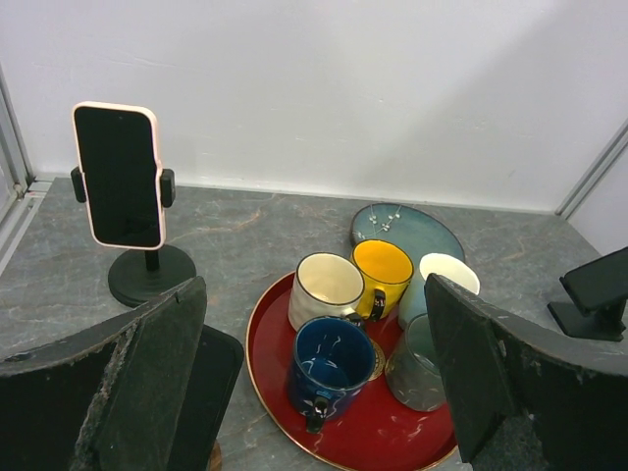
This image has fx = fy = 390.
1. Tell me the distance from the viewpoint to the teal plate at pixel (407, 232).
73 centimeters
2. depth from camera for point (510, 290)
69 centimeters
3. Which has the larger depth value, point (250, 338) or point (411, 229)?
point (411, 229)
